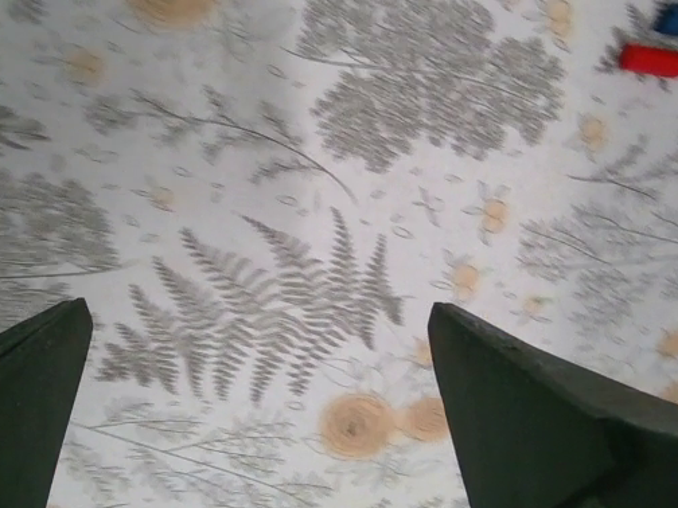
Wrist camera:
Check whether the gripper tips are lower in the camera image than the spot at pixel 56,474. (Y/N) N
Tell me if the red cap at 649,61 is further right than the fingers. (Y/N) Y
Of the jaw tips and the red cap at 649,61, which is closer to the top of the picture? the red cap at 649,61
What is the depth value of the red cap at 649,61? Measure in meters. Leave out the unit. 0.268
